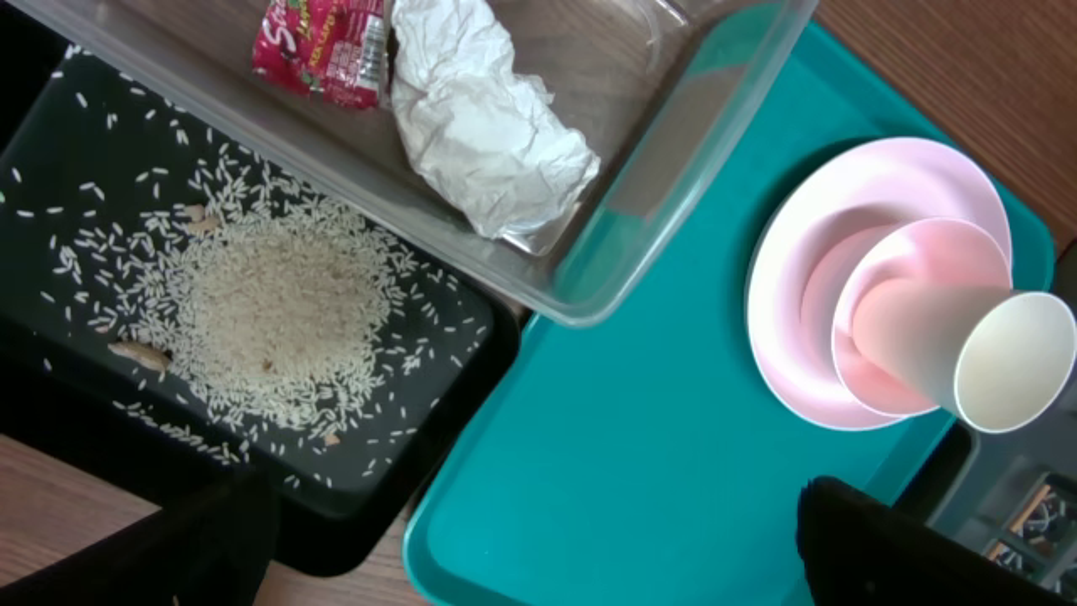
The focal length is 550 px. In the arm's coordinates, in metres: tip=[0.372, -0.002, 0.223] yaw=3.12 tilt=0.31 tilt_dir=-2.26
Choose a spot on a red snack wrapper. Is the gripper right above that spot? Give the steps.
Red snack wrapper: at (320, 44)
Where the gripper would land: (462, 280)
Error right in the picture: about -0.066 m
Error up in the picture: about 0.118 m
Picture right, in the arm's axes = (cos(yaw), sin(yaw)) = (cos(3.12), sin(3.12)) = (-1.000, 0.022)
Picture up, in the arm's axes = (-sin(yaw), cos(yaw)) = (-0.022, -1.000)
Move = error right * picture right + error up * picture up = -0.066 * (-1.000, 0.022) + 0.118 * (-0.022, -1.000) = (0.063, -0.119) m
Target = tip + move = (0.372, -0.002) + (0.063, -0.119) = (0.435, -0.121) m
Distance to move = sqrt(0.063^2 + (-0.119)^2) = 0.135 m
Lined up (within 0.02 m)? 0.135 >= 0.02, so no
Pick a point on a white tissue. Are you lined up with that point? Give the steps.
White tissue: at (510, 165)
Where the gripper would land: (462, 280)
Error right in the picture: about 0.022 m
Error up in the picture: about 0.062 m
Picture right, in the arm's axes = (cos(yaw), sin(yaw)) = (cos(3.12), sin(3.12)) = (-1.000, 0.022)
Picture up, in the arm's axes = (-sin(yaw), cos(yaw)) = (-0.022, -1.000)
Move = error right * picture right + error up * picture up = 0.022 * (-1.000, 0.022) + 0.062 * (-0.022, -1.000) = (-0.023, -0.062) m
Target = tip + move = (0.372, -0.002) + (-0.023, -0.062) = (0.349, -0.064) m
Distance to move = sqrt((-0.023)^2 + (-0.062)^2) = 0.066 m
Lined up (within 0.02 m)? 0.066 >= 0.02, so no
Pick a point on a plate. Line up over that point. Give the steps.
Plate: at (902, 177)
Where the gripper would land: (462, 280)
Error right in the picture: about 0.265 m
Error up in the picture: about 0.061 m
Picture right, in the arm's axes = (cos(yaw), sin(yaw)) = (cos(3.12), sin(3.12)) = (-1.000, 0.022)
Picture up, in the arm's axes = (-sin(yaw), cos(yaw)) = (-0.022, -1.000)
Move = error right * picture right + error up * picture up = 0.265 * (-1.000, 0.022) + 0.061 * (-0.022, -1.000) = (-0.266, -0.055) m
Target = tip + move = (0.372, -0.002) + (-0.266, -0.055) = (0.106, -0.057) m
Distance to move = sqrt((-0.266)^2 + (-0.055)^2) = 0.272 m
Lined up to begin with (within 0.02 m)? 0.272 >= 0.02, so no
